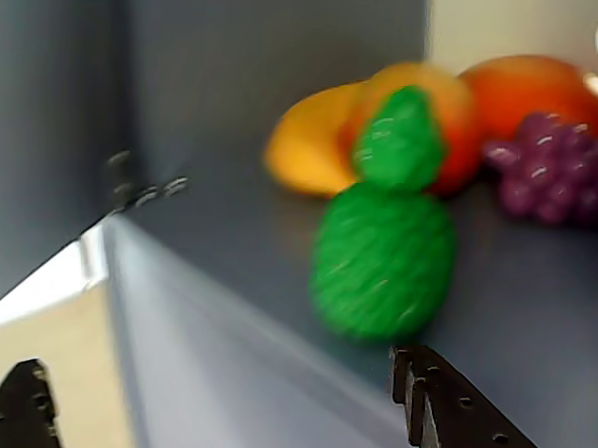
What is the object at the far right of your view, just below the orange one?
It is a purple bunch of what look like toy grapes.

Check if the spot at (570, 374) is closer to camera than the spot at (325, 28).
Yes

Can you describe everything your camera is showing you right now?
I see a blurry close-up of several fruit-shaped objects on a grey-blue surface, including a bright green one, a purple bunch and some orange and yellow ones. A pale raised edge runs diagonally in front of them, with a beige area at the lower left. Parts of black gripper fingers show along the bottom.

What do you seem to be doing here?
I seem to be reaching toward some fruit-shaped objects, perhaps to pick one up.

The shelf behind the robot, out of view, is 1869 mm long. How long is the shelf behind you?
The shelf behind me is 1869 mm long.

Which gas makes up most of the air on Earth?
Nitrogen

